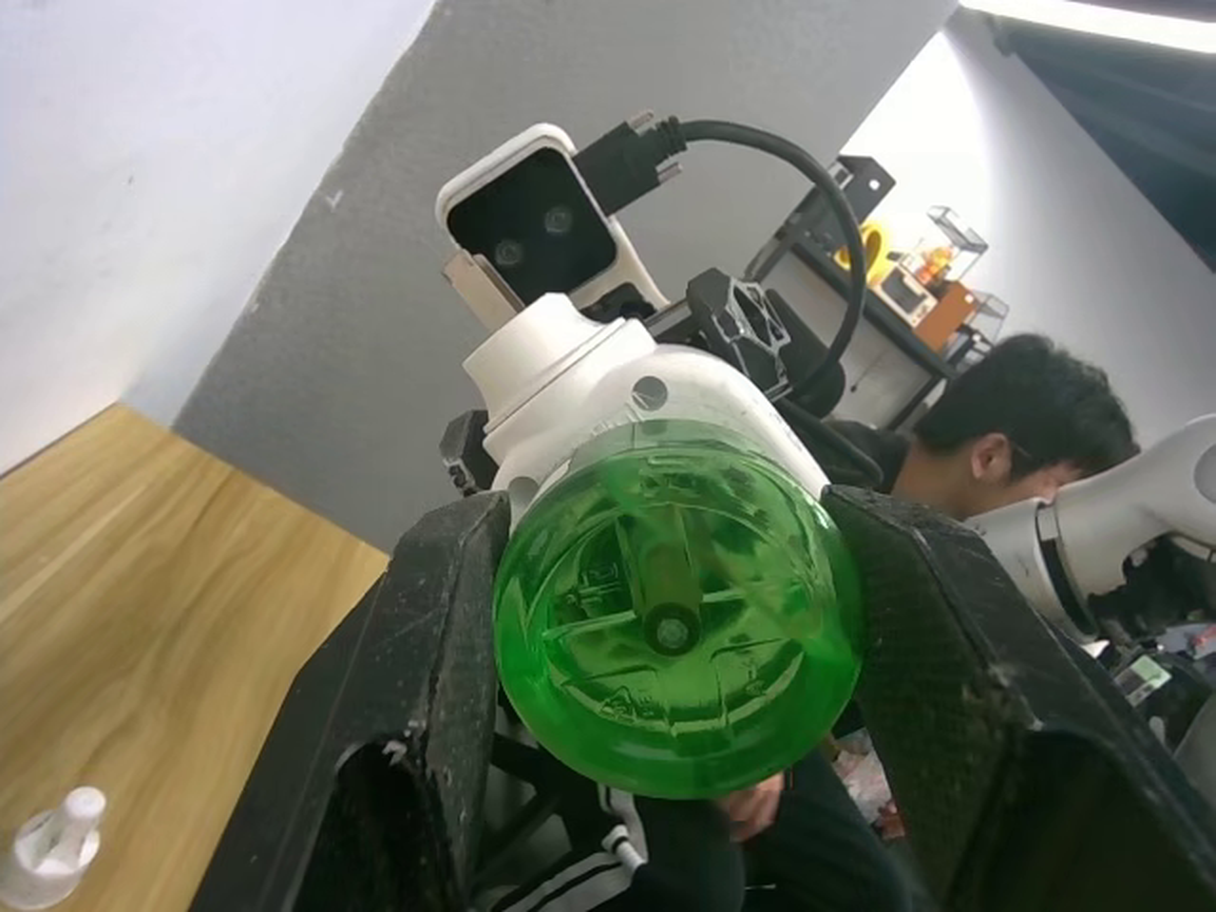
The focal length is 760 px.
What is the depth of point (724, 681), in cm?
9.2
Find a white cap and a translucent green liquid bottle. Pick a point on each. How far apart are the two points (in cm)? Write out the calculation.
White cap: at (52, 854), depth ≈ 24.7 cm
Translucent green liquid bottle: at (677, 603), depth ≈ 9.1 cm
Offset in the image plane ≈ 22.5 cm
Depth offset = 24.7 - 9.1 = 15.6 cm
Total distance = sqrt(offset in the image plane^2 + depth offset^2) = sqrt(22.5^2 + 15.6^2) = 27.4 cm
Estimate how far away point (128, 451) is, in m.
0.461
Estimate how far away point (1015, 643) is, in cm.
6.3
